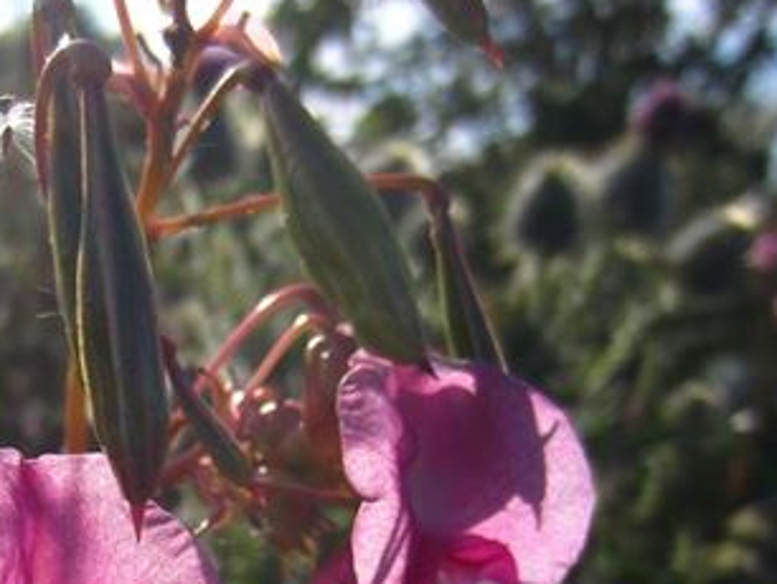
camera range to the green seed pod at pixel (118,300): 14 cm
